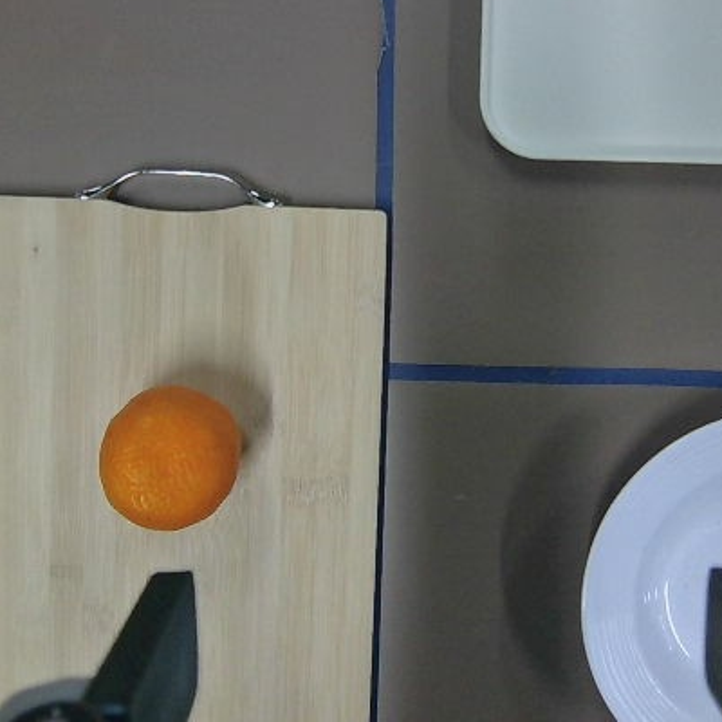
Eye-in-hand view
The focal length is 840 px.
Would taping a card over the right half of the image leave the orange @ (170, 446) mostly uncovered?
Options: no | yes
yes
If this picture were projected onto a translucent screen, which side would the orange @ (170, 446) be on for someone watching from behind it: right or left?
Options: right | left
right
